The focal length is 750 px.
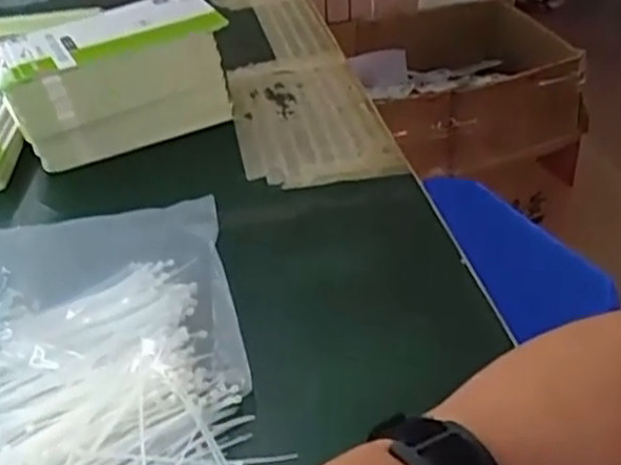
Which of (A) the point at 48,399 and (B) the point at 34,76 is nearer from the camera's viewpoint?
(A) the point at 48,399

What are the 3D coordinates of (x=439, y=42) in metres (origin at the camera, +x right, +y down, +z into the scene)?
(0.228, -0.339, 1.365)

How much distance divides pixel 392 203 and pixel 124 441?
0.274m

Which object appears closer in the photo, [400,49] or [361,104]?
[361,104]

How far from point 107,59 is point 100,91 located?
0.028 m

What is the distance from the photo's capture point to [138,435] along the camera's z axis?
402mm

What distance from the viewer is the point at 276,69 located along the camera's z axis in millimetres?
734

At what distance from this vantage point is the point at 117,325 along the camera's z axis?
468 millimetres

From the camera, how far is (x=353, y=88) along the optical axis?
697 mm

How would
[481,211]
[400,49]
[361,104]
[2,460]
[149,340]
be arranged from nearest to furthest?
[2,460] → [149,340] → [361,104] → [481,211] → [400,49]

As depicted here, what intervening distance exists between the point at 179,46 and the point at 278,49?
212mm

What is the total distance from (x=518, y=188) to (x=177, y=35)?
92.8cm

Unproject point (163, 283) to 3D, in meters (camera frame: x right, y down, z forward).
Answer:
(-0.100, 0.035, 0.502)

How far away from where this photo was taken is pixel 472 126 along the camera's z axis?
123.3 centimetres

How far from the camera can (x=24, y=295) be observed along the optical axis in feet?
1.673

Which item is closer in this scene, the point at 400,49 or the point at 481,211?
the point at 481,211

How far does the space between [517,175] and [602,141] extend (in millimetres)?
175

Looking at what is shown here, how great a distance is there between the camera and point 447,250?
20.72 inches

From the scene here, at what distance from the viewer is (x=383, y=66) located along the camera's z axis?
1430mm

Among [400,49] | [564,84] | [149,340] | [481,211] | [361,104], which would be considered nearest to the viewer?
[149,340]

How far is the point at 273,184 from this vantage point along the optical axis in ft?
1.963

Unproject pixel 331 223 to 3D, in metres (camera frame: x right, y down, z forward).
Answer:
(0.015, -0.007, 0.559)

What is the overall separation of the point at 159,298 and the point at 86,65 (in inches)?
7.80
